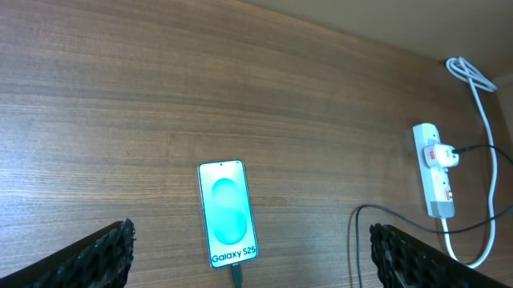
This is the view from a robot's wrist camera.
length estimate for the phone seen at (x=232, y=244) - 5.7 in.
